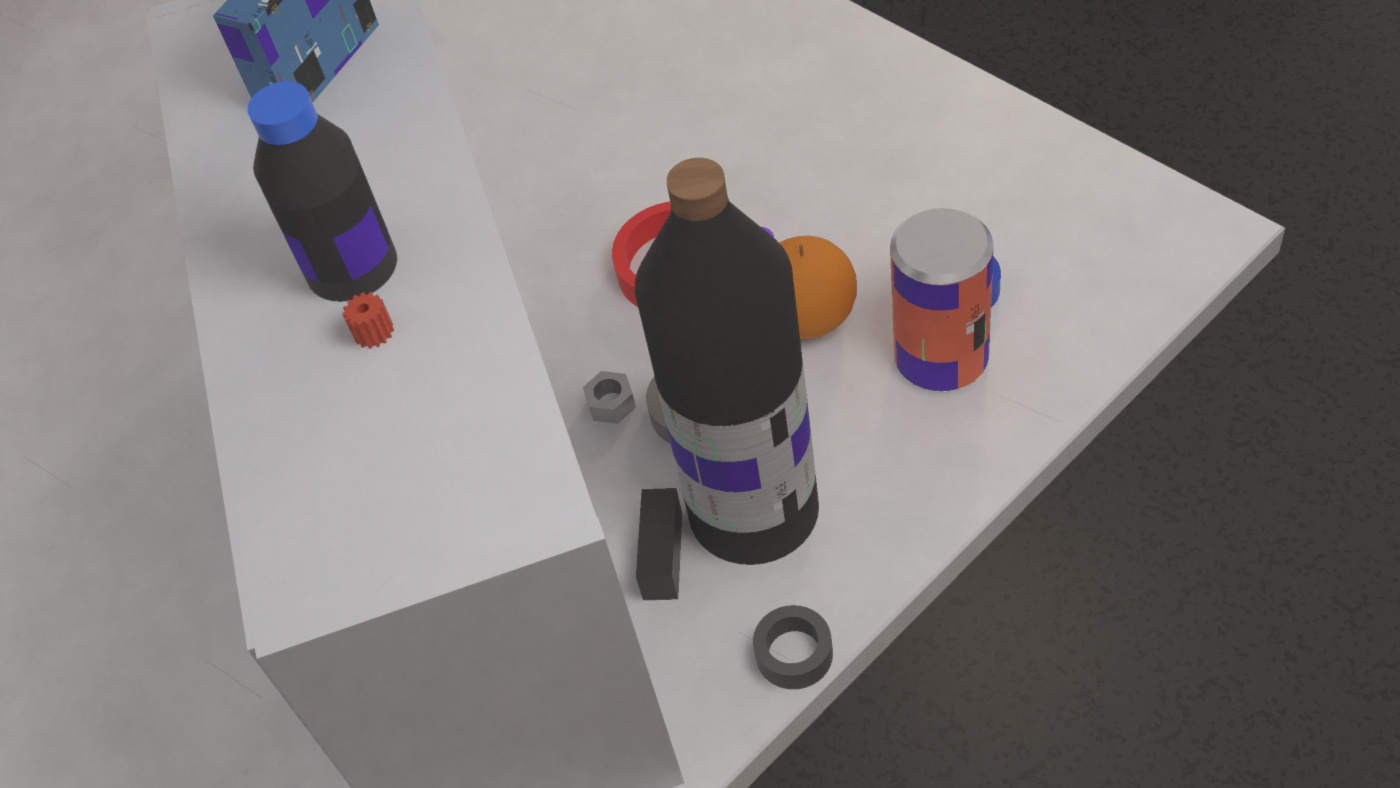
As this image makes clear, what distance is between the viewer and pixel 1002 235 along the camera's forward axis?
45.56 inches

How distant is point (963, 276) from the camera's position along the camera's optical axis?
3.221 feet

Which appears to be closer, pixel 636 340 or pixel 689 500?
pixel 689 500

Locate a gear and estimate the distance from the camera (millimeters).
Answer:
(368,320), 781 millimeters

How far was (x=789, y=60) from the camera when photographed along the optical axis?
4.277ft

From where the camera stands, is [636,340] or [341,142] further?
[636,340]

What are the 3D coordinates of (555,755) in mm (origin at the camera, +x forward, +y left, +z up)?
(849, 79, -198)

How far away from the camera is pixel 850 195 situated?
1.20m

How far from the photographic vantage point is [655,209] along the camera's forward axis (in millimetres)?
1184

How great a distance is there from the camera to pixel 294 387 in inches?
30.95

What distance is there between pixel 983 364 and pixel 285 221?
1.653 feet

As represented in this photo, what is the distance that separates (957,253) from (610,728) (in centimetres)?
37.5

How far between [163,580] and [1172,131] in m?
1.69

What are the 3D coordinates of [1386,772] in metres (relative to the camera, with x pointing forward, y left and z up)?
(1.665, -0.736, -0.406)

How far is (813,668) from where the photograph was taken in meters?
0.94

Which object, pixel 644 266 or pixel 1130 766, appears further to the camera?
pixel 1130 766

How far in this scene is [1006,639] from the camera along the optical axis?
181.4 centimetres

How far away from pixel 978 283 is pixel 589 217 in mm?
356
